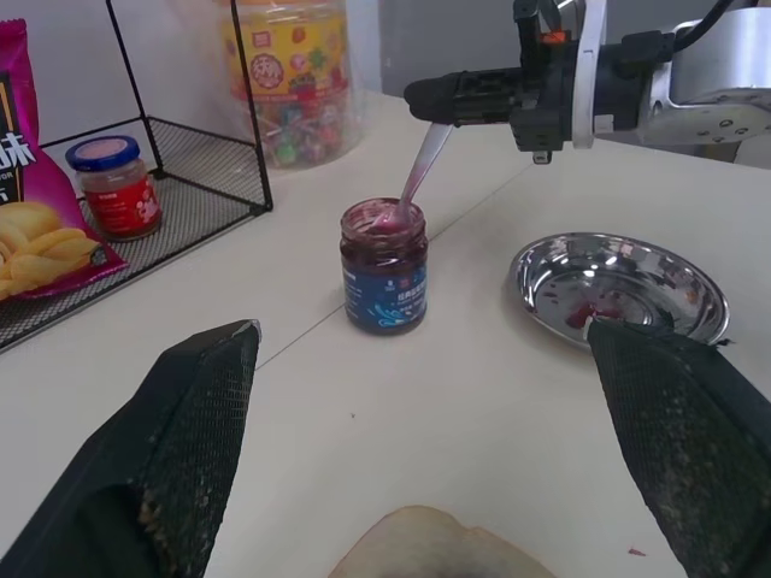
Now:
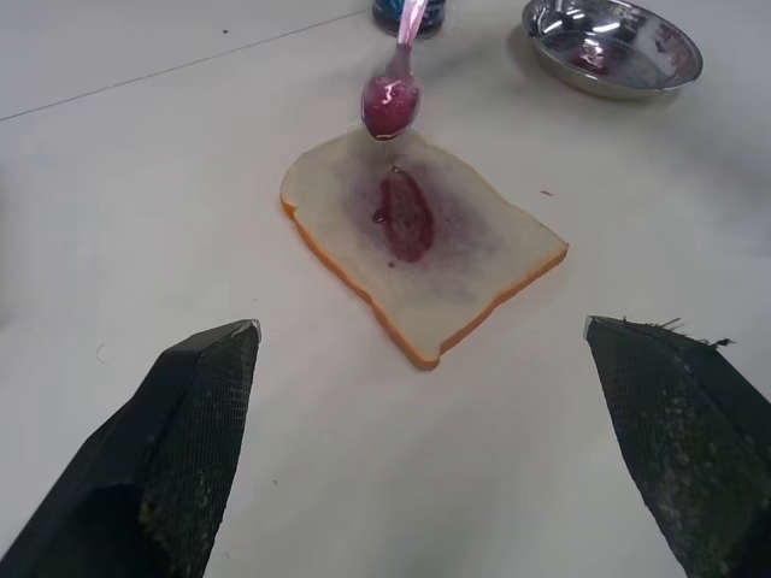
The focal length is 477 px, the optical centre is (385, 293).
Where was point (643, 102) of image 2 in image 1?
hidden
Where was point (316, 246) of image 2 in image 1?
out of view
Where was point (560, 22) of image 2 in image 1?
[549, 271]
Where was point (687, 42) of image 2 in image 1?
[700, 276]
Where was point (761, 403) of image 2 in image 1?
on the gripper
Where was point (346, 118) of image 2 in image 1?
[348, 491]
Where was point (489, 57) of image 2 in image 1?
[492, 337]
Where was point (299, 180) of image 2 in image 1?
out of view
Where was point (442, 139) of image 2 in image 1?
[473, 494]
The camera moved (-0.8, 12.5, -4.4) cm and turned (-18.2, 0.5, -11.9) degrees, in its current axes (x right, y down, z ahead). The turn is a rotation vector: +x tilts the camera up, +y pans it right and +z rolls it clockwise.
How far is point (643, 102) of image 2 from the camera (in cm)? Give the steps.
Match in image 1: hidden, so can't triangulate
Estimated depth ≈ 35.4 cm
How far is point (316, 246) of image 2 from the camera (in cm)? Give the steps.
Match in image 1: out of view, so can't triangulate
Estimated depth ≈ 22.7 cm
